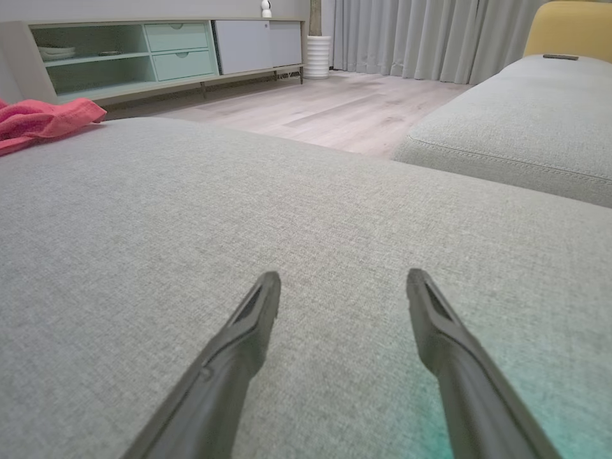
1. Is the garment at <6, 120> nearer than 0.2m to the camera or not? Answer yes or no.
no
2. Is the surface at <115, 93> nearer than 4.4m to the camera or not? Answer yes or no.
yes
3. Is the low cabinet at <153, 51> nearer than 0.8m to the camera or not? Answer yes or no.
no
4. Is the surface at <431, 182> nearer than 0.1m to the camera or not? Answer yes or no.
no
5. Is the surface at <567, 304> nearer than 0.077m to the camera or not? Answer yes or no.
no
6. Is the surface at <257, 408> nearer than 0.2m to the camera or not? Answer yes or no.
yes
